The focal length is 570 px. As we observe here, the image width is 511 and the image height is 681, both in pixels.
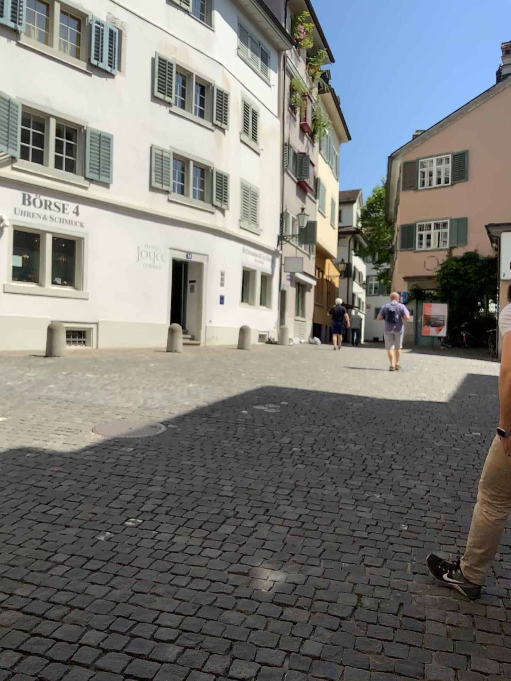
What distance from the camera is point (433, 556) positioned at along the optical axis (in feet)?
9.92

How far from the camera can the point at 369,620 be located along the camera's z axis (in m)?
2.52

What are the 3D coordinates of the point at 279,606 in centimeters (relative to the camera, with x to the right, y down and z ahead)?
(10, 123, 261)

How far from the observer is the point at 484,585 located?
2746 millimetres

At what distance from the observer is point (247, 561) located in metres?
3.04

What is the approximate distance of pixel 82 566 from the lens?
293 cm

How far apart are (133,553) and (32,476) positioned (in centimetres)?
164

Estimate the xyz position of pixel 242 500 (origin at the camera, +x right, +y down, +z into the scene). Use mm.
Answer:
(-100, 1118, 3951)

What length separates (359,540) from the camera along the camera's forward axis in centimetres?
334

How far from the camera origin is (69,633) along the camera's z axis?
237 centimetres

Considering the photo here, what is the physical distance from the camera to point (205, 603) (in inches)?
103

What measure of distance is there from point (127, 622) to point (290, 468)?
2.41 m

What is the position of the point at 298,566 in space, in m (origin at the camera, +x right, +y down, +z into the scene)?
(0.22, 1.20, 3.00)

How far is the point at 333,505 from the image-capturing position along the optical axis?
153 inches
